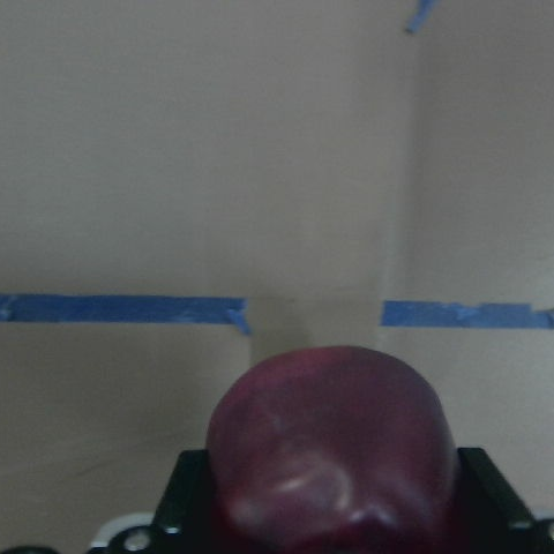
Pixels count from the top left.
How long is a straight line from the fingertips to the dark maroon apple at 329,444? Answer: Approx. 23 millimetres.
